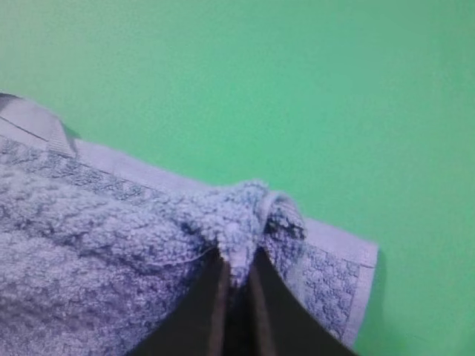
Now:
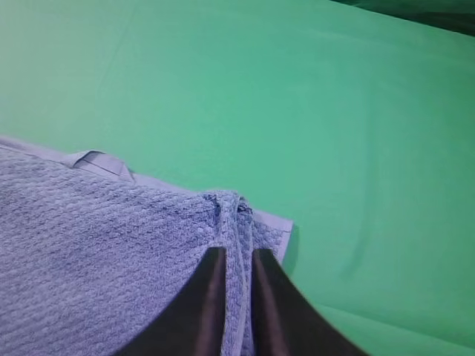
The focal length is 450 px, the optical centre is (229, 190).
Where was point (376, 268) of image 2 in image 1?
out of view
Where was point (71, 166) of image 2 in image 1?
out of view
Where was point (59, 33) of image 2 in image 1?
out of view
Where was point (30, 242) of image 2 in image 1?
out of view
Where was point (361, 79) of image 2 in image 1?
out of view
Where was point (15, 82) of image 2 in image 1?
out of view
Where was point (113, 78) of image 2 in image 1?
out of view
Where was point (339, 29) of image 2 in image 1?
out of view
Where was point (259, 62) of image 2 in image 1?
out of view
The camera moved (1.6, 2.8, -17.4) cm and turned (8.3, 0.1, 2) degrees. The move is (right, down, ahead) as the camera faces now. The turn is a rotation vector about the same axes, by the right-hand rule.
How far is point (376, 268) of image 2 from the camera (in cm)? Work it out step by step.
Match in image 1: out of view, so can't triangulate
Estimated depth ≈ 41.7 cm
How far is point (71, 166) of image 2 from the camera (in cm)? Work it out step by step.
Match in image 1: out of view, so can't triangulate
Estimated depth ≈ 41.8 cm
